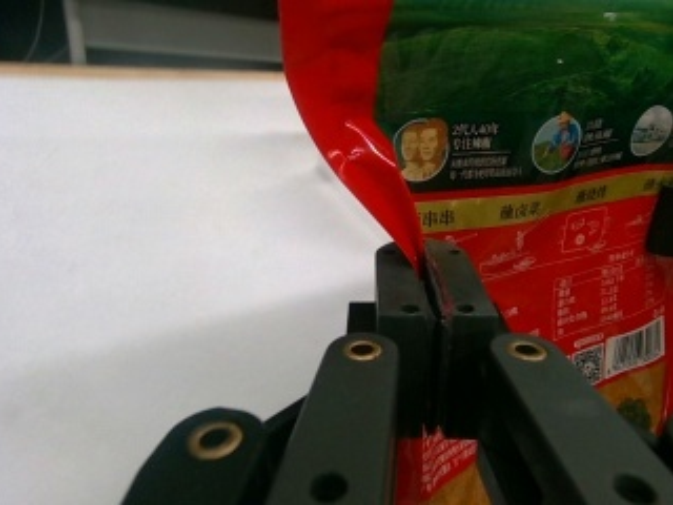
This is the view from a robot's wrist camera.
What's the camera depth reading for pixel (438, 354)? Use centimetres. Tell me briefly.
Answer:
Maybe 7.8 cm.
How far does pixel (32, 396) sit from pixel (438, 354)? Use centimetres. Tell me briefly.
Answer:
About 17.8 cm.
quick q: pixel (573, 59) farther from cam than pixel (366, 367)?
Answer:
yes
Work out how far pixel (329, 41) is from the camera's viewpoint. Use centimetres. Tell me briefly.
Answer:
Roughly 8.7 cm.
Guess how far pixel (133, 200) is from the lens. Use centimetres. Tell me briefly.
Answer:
Looks like 29.2 cm.
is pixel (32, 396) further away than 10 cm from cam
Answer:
yes
